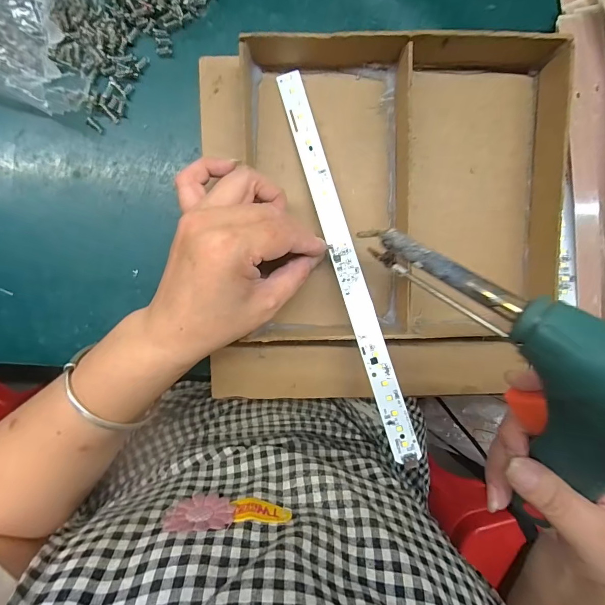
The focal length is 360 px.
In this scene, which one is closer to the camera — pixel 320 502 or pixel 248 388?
pixel 320 502

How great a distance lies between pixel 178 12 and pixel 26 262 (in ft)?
0.715

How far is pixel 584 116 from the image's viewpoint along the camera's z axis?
0.257m

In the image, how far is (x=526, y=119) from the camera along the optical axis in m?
0.272

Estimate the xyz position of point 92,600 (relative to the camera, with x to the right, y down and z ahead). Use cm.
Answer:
(-9.3, 13.2, 15.8)

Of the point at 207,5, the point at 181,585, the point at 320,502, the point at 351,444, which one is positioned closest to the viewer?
the point at 181,585

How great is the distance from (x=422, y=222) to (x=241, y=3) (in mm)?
211

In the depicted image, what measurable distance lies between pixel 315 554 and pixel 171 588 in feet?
0.237

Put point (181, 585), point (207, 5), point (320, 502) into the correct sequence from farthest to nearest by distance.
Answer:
point (207, 5) → point (320, 502) → point (181, 585)

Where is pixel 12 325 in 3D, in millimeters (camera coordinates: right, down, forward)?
(-224, 18, 276)

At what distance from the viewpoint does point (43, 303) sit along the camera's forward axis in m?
0.277

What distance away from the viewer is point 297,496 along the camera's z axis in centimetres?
23.2

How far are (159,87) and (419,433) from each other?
440mm

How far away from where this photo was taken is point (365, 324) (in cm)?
24.6

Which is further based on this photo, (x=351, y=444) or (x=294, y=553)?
(x=351, y=444)

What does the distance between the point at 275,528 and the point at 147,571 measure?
0.222 ft

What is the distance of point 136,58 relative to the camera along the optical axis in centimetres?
26.2

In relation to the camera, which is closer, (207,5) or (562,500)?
(562,500)

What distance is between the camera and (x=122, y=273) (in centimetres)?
27.5

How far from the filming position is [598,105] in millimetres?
258

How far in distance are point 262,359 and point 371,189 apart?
156mm

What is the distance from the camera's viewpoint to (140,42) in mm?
261

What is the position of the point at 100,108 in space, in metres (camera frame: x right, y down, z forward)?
(-0.149, -0.143, 0.263)
